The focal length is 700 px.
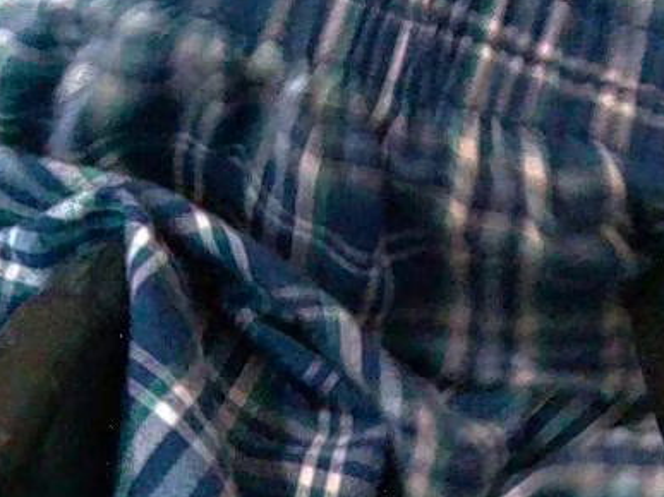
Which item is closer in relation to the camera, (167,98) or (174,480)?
(174,480)

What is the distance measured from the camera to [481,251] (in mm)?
103

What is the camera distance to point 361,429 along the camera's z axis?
0.086 metres

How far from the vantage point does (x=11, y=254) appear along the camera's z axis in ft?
0.280

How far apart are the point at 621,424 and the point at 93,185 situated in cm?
8.0

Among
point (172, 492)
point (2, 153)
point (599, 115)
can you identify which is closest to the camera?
point (172, 492)

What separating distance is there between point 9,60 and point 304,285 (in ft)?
0.174

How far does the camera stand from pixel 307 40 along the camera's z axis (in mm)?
103

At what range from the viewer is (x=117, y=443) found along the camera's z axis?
0.071m

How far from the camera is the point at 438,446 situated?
86mm

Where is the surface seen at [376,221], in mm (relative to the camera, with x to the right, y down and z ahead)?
(6, -4, 98)

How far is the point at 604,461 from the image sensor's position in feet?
0.314

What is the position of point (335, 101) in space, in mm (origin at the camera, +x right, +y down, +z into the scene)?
(0, -21, 100)

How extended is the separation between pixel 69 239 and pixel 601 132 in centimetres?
8.2

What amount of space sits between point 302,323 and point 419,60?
46 millimetres

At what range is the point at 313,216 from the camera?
0.096m

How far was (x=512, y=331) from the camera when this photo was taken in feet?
0.342

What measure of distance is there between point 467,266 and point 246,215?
34 millimetres

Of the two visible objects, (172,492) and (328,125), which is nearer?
(172,492)

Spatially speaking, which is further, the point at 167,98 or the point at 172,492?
the point at 167,98

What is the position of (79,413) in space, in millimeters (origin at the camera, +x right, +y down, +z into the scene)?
(-24, 16, 66)

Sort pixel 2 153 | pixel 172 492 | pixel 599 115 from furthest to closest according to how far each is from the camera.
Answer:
1. pixel 599 115
2. pixel 2 153
3. pixel 172 492
